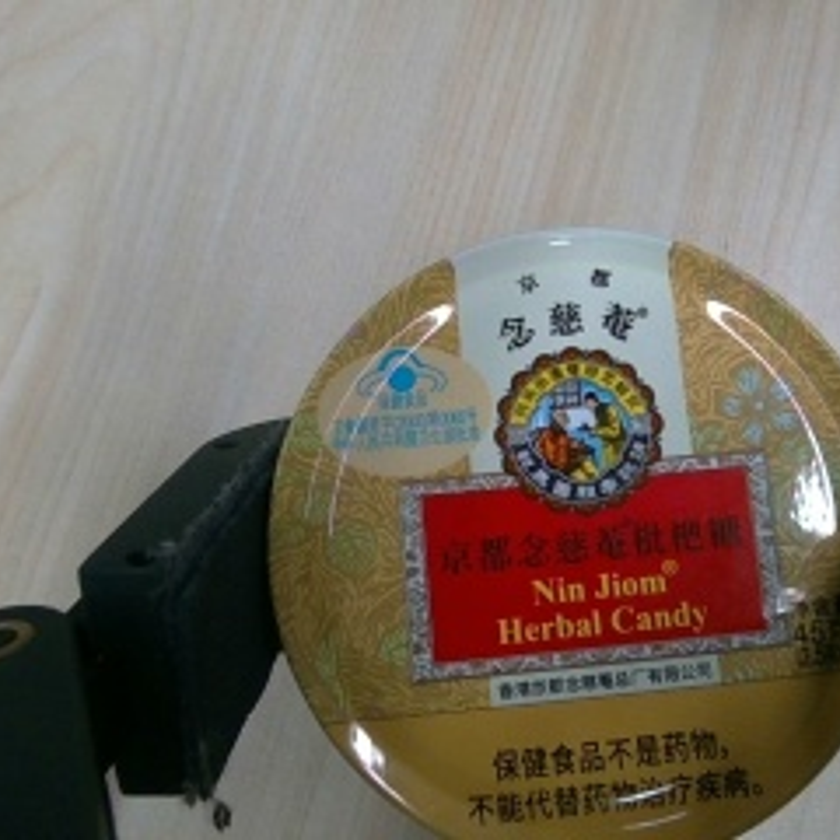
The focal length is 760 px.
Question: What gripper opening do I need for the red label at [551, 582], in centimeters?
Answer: around 1.4 centimeters

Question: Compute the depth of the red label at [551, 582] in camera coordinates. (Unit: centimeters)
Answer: around 8.0 centimeters

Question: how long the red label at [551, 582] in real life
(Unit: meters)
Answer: around 0.035 meters

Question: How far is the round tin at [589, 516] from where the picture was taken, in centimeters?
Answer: around 8.0 centimeters

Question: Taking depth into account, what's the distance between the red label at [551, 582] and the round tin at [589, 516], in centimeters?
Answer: around 0.8 centimeters

